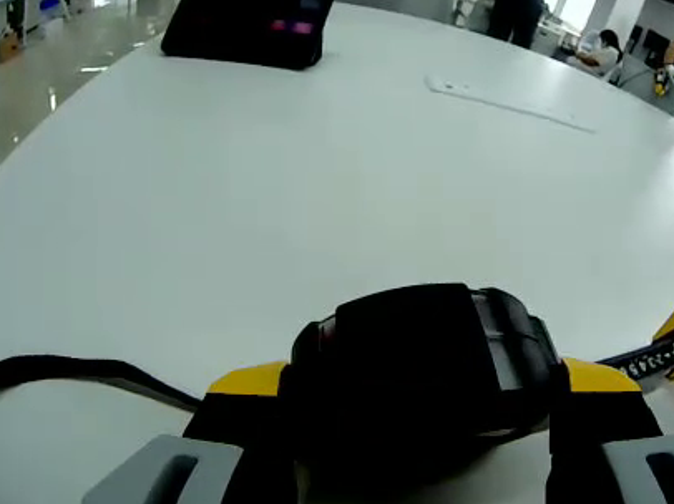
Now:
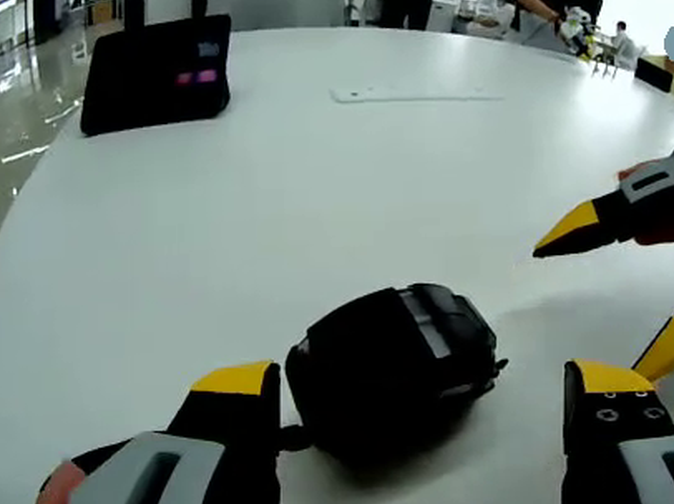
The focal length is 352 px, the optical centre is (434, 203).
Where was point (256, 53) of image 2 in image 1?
[356, 25]
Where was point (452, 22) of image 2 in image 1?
[554, 51]
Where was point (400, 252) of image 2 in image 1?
[462, 256]
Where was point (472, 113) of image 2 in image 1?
[562, 138]
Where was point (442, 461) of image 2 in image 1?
[441, 499]
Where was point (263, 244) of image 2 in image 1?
[315, 205]
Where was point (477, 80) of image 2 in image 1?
[571, 108]
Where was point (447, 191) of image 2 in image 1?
[525, 206]
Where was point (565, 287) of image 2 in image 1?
[623, 340]
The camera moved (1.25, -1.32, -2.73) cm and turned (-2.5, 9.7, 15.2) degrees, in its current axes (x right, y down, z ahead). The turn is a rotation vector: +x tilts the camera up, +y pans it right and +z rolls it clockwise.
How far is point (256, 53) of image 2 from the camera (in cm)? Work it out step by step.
In image 1: (356, 25)
Lens distortion: too large to triangulate
Estimated depth ~ 64.8 cm
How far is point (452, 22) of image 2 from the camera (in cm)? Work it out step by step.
In image 1: (554, 51)
Lens distortion: too large to triangulate
Estimated depth ~ 343.7 cm
